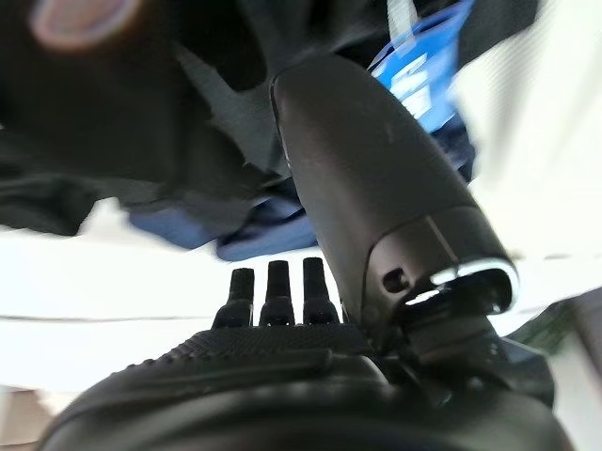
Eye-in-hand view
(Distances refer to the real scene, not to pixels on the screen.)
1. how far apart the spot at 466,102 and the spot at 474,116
about 1.2 inches
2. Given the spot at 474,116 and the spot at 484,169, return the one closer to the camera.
the spot at 474,116
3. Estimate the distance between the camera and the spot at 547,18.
about 10.6 inches
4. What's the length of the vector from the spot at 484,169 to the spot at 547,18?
about 9.1 inches
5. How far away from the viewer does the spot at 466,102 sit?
about 13.1 inches
